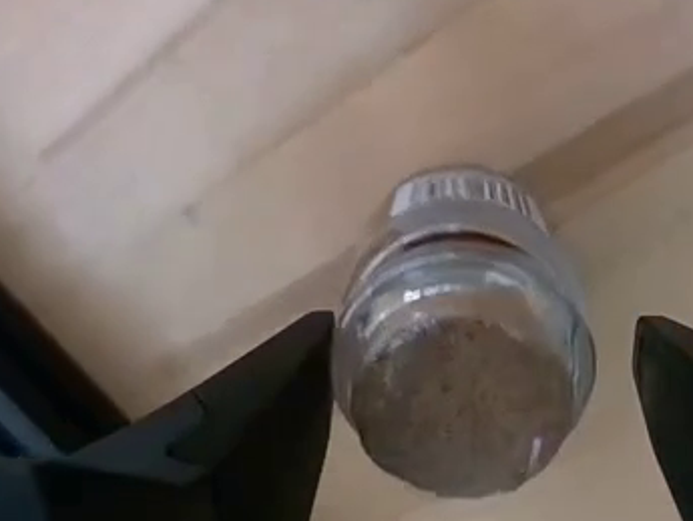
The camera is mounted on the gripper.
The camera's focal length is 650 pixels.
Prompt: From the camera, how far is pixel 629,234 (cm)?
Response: Close to 13.6 cm.

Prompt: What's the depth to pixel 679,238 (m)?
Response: The camera is 0.135 m from pixel 679,238.

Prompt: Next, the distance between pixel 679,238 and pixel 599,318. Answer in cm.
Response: Just about 2.5 cm.

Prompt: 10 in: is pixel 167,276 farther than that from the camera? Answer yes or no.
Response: no

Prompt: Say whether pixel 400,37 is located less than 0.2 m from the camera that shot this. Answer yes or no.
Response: yes

